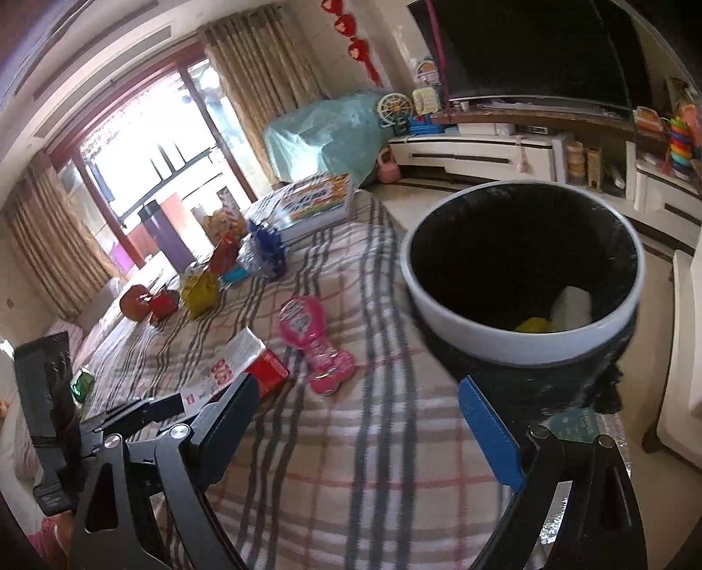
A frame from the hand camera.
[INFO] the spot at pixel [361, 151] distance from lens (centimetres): 165.1
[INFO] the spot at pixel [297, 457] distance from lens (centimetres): 14.4
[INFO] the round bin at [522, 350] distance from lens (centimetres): 12.3
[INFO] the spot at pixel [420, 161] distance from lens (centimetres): 156.2
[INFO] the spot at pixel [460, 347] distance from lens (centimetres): 15.6
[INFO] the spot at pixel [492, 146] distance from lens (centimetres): 105.9
